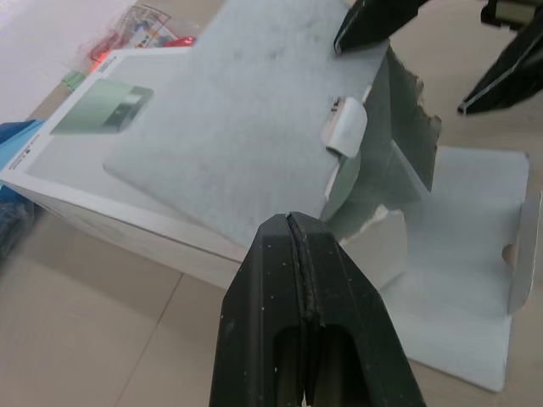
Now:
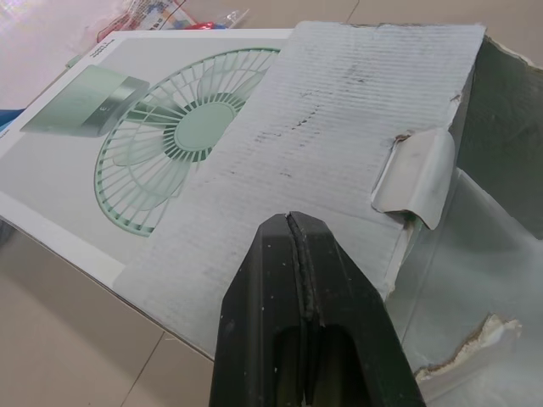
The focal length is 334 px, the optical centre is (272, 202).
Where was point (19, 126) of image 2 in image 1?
[47, 131]
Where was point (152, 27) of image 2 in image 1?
[140, 43]
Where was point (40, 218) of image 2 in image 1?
[81, 193]
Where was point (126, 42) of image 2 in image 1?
[127, 59]
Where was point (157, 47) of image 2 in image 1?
[155, 61]
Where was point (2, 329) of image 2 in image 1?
[40, 299]
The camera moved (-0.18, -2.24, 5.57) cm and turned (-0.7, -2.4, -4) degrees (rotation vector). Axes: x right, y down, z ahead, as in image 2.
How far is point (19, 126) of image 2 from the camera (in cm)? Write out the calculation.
Same point in image 1: (47, 131)
Lens distortion: small
With the camera's turn undone = (47, 131) rotated by (0.7, 2.4, 4) degrees = (72, 114)
Parallax in x = 72 − 19 = 53 px
Pixels from centre = 72 − 272 = -200 px
Depth = (focal length × move right − pixels from centre × move ahead) ÷ parallax = (334 × (-0.18) − (-200) × 5.57) ÷ 53 = (-60.12 − (-1114)) ÷ 53 = 1053.88 ÷ 53 = 19.9 cm
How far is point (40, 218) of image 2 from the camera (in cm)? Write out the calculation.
Same point in image 1: (81, 193)
Lens distortion: small
With the camera's turn undone = (81, 193) rotated by (0.7, 2.4, 4) degrees = (100, 177)
Parallax in x = 100 − 40 = 60 px
Pixels from centre = 100 − 272 = -172 px
Depth = (focal length × move right − pixels from centre × move ahead) ÷ parallax = (334 × (-0.18) − (-172) × 5.57) ÷ 60 = (-60.12 − (-958.04)) ÷ 60 = 897.92 ÷ 60 = 15.0 cm
